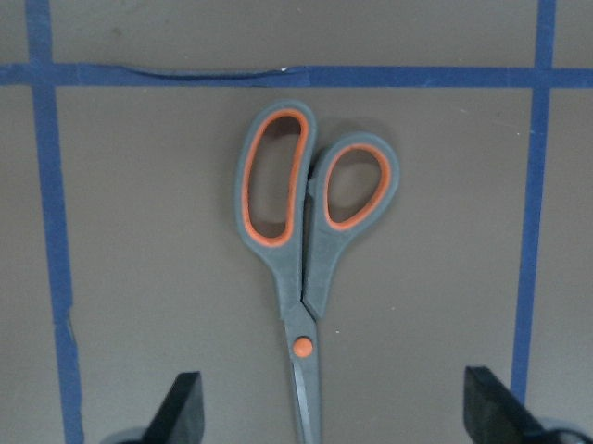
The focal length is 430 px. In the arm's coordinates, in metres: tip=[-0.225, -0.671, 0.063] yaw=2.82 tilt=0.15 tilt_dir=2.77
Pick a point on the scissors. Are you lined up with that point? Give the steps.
Scissors: pixel (306, 250)
Going straight down, the gripper lands at: (306, 326)
Error right in the picture ≈ 0.001 m
Error up in the picture ≈ 0.039 m
Picture right, in the arm's axes = (cos(yaw), sin(yaw)) = (cos(2.82), sin(2.82)) = (-0.949, 0.316)
Picture up, in the arm's axes = (-sin(yaw), cos(yaw)) = (-0.316, -0.949)
Move = error right × picture right + error up × picture up = 0.001 × (-0.949, 0.316) + 0.039 × (-0.316, -0.949) = (-0.013, -0.037) m
Goal = tip + move = (-0.225, -0.671) + (-0.013, -0.037) = (-0.238, -0.708) m
Length of the move = √((-0.013)² + (-0.037)²) = 0.039 m
Lined up (within 0.02 m)? 0.039 ≥ 0.02, so no
